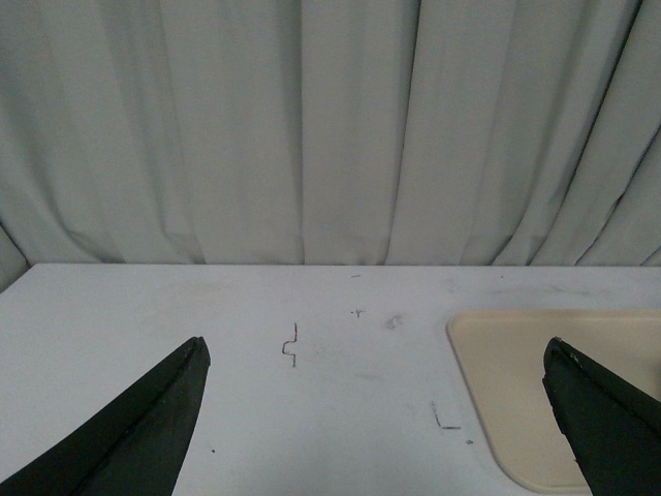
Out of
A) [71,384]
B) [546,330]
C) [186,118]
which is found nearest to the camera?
[71,384]

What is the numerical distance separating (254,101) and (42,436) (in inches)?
15.02

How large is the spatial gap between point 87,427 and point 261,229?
48.9 centimetres

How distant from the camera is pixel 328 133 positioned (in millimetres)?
472

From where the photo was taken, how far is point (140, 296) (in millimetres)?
540

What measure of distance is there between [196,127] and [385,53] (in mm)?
221

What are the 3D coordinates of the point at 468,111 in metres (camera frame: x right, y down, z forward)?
(0.156, -0.162, 0.465)

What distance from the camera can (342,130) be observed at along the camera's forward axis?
47.0 cm

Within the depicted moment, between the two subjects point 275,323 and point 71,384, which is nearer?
point 71,384

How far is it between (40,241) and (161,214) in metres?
0.189

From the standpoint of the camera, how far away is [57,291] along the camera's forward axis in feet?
1.792

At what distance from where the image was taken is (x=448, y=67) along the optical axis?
1.431 feet

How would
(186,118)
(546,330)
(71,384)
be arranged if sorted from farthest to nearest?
1. (546,330)
2. (186,118)
3. (71,384)

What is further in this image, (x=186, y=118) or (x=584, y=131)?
(x=584, y=131)

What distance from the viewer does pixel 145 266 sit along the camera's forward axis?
60.1 cm

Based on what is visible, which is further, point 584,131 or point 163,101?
point 584,131

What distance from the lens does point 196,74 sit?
432 mm

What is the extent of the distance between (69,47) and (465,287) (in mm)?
540

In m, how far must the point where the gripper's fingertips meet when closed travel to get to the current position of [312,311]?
0.419

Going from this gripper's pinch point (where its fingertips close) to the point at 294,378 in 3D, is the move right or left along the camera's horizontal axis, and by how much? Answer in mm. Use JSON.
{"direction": "left", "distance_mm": 45}

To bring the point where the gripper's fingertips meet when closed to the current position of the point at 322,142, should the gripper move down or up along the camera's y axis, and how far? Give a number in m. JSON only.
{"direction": "up", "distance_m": 0.151}

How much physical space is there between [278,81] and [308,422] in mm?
350

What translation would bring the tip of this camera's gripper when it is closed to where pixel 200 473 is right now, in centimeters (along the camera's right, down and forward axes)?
(-11.4, 15.7, 23.0)

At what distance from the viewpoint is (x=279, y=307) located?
52.3 centimetres

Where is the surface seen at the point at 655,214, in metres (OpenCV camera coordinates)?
(0.437, -0.053, 0.548)

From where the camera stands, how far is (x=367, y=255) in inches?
23.15

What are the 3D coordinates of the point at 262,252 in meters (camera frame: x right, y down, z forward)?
(-0.094, -0.002, 0.578)
